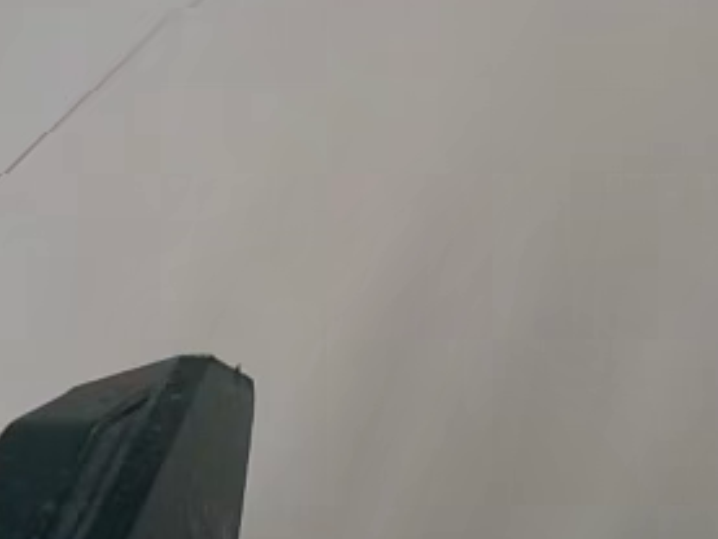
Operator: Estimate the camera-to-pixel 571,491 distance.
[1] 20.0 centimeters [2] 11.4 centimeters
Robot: 1
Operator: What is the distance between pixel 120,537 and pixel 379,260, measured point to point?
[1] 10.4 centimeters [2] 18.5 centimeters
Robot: 2
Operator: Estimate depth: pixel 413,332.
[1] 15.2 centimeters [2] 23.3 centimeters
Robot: 2
